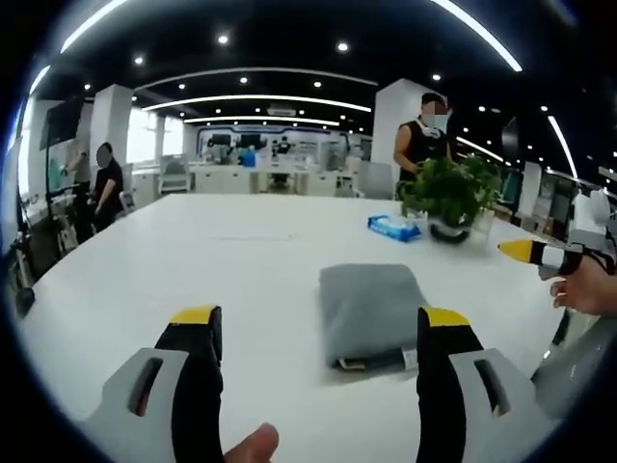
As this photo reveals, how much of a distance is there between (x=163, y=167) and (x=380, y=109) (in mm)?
3789

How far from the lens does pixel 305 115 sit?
509.3cm

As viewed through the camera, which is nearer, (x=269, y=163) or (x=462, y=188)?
(x=462, y=188)

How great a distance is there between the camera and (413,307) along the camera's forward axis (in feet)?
0.880

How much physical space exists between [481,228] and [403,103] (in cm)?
293.8

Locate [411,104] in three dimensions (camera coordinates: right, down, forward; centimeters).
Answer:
(147.2, -186.5, 255.8)

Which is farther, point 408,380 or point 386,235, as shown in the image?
point 386,235

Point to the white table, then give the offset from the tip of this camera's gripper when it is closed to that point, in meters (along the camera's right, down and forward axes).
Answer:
(241, 260), offset (-0.164, 0.031, 0.301)

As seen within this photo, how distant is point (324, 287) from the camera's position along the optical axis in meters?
0.337

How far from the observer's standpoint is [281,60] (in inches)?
102.24

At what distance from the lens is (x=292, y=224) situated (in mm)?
689

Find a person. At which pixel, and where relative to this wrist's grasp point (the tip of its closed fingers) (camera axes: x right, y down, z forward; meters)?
(418, 139), offset (0.818, -0.728, 1.270)

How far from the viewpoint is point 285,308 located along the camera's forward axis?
303 millimetres

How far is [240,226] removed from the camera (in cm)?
63.1

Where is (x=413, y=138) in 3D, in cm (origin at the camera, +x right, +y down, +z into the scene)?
(76.6, -68.3, 140.4)

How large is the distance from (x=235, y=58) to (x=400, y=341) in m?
3.905

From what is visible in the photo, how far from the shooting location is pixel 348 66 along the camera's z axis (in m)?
2.728

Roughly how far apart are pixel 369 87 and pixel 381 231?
408.2cm

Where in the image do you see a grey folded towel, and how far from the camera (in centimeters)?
[372,307], 27.6 centimeters
